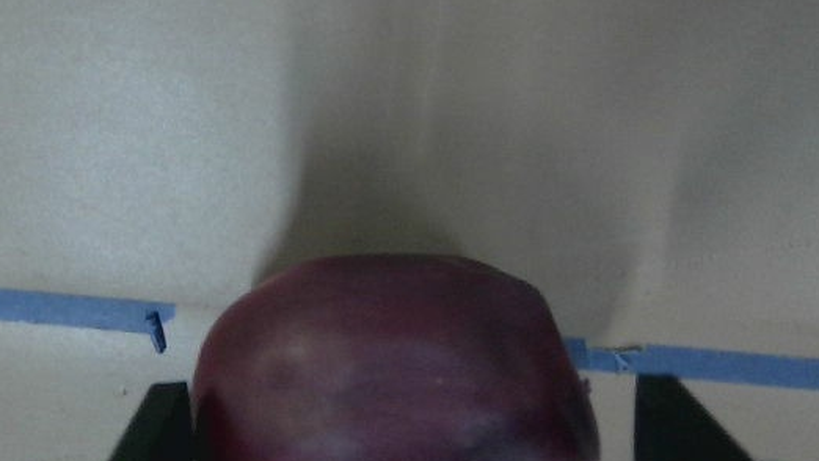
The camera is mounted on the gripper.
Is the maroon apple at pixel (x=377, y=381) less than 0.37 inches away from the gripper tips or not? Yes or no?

no

